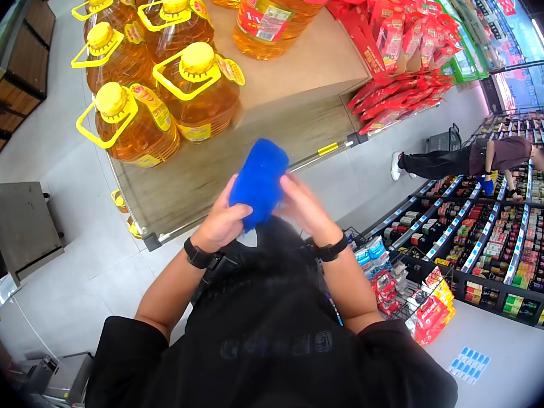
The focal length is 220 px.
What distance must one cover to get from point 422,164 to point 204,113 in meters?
1.808

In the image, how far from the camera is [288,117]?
0.639 meters

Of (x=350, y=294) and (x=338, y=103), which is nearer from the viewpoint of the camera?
(x=350, y=294)

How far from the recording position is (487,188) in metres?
0.997

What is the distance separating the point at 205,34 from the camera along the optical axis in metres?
0.325

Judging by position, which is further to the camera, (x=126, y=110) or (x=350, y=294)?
(x=350, y=294)

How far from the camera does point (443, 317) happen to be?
2.303 ft

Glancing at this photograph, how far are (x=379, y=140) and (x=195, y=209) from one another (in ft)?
6.112

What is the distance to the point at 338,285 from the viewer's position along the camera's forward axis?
37.8 cm

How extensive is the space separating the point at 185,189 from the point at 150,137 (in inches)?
10.31

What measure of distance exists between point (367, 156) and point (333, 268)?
5.647 feet

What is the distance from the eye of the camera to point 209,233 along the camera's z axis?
13.61 inches

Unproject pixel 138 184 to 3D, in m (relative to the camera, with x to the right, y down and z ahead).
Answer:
(-0.384, -0.052, 0.531)

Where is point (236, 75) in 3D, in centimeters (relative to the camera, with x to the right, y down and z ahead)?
(-7.2, -25.1, 36.6)

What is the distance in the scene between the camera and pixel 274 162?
349mm

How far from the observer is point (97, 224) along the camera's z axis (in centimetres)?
119.1

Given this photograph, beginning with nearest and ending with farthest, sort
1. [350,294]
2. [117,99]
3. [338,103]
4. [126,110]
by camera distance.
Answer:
[117,99] → [126,110] → [350,294] → [338,103]

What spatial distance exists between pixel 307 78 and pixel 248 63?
153mm

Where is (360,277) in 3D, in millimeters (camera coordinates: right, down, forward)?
(174, 148, 385)

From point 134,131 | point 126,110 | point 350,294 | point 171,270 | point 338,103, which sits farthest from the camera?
point 338,103

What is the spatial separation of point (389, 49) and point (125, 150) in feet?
2.332

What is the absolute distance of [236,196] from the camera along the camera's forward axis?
0.348 meters

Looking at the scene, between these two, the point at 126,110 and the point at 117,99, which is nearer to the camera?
the point at 117,99
